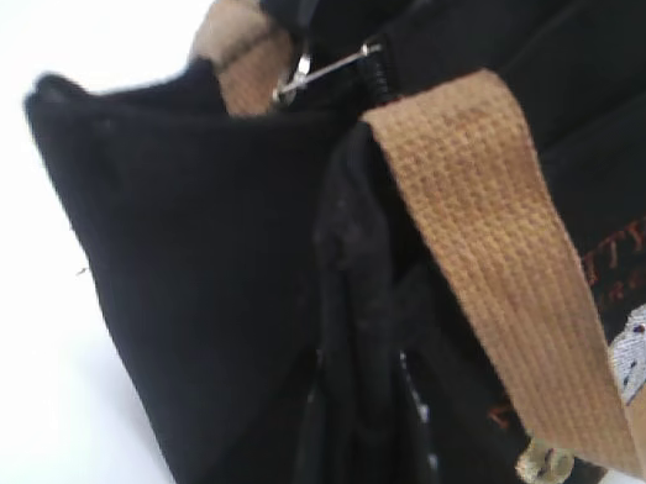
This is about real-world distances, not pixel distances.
measured distance the point at (x=457, y=119) to the point at (x=576, y=205): 1.6in
the point at (x=457, y=119) camera distance: 3.6in
the point at (x=576, y=205) camera depth: 4.6in
range to the point at (x=463, y=238): 3.8in
